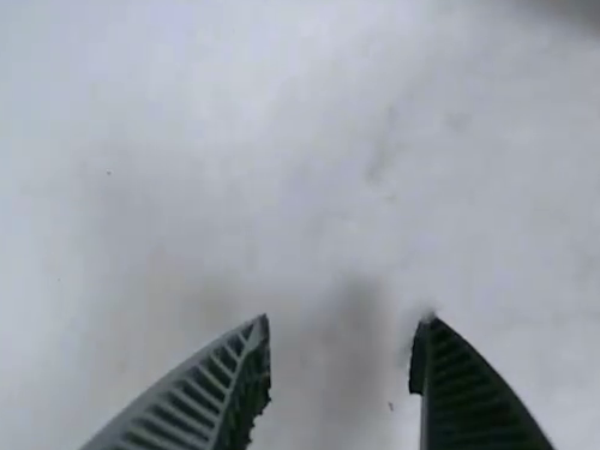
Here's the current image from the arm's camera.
the surface at (358, 111) depth estimate: 0.16 m
lens-to-surface at (424, 79) distance: 0.15 m
distance between the surface at (424, 79) and the surface at (52, 282): 0.13 m
Distance (the surface at (358, 111), the surface at (317, 444)): 0.09 m
the surface at (317, 444) camera range: 0.14 m
